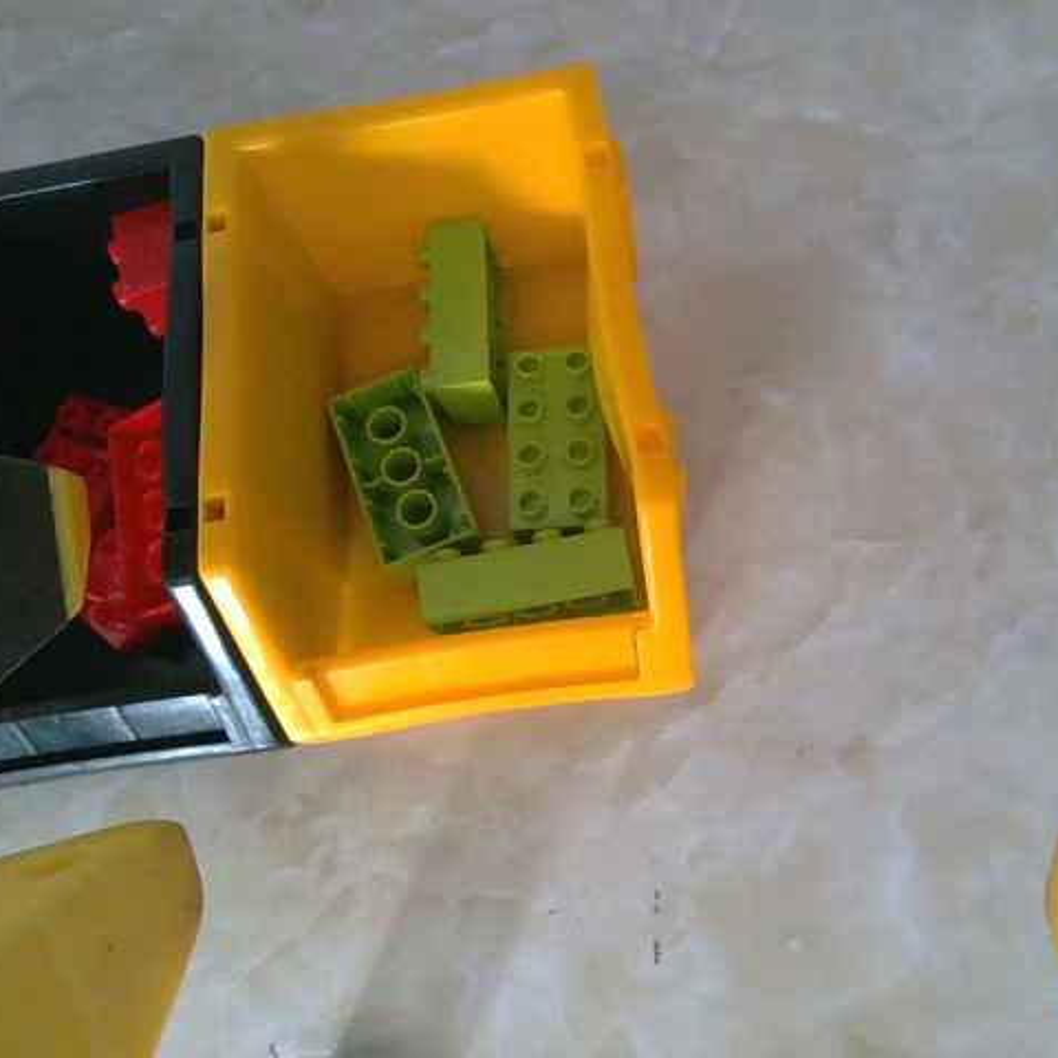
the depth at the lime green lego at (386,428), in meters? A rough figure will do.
approx. 0.29 m
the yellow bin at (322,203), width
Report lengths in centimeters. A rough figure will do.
approx. 12 cm
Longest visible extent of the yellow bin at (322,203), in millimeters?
approx. 181 mm
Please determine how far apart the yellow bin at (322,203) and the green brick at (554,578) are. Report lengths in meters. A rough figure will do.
approx. 0.14 m
